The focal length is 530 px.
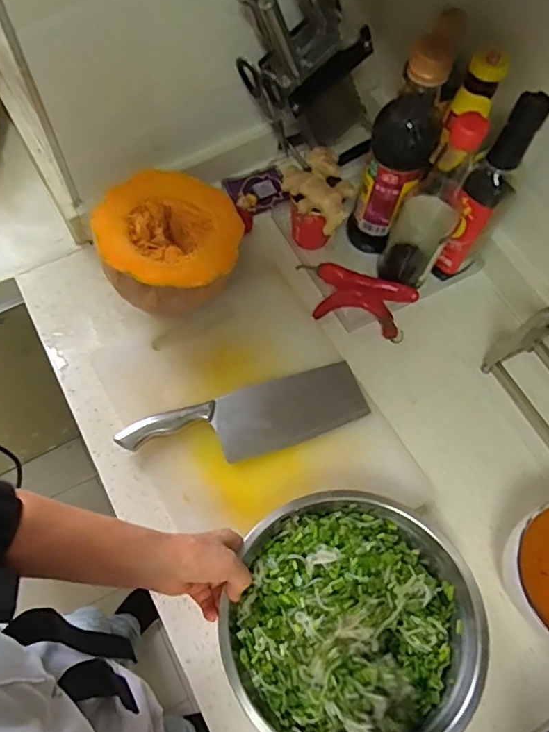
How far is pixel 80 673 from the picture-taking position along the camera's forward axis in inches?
14.74

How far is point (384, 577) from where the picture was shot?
0.509 metres

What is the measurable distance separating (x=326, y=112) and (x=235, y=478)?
531mm

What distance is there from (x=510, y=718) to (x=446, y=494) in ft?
0.771

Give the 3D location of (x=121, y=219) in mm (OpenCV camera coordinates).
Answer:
(-179, -168, 627)

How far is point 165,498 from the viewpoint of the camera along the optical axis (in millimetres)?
609

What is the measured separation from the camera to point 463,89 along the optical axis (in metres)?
0.622

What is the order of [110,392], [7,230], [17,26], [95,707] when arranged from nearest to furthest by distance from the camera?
[95,707] → [17,26] → [110,392] → [7,230]

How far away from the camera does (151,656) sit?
3.933 feet

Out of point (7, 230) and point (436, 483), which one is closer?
point (436, 483)

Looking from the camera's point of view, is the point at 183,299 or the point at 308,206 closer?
the point at 183,299

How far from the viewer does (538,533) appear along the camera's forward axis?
572mm

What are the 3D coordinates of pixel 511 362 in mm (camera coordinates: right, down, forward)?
(314, -2, 738)

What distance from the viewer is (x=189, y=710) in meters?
1.167

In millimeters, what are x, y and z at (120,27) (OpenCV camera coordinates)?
(-170, -367, 611)

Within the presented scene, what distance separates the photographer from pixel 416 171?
65.8cm

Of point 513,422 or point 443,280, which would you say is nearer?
point 513,422

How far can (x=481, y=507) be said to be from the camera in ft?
2.054

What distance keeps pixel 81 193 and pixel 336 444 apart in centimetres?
46.4

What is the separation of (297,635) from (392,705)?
9.8 centimetres

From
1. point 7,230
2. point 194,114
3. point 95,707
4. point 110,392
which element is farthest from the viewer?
point 7,230

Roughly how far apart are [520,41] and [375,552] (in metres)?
0.538

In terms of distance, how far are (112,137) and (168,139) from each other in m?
0.078
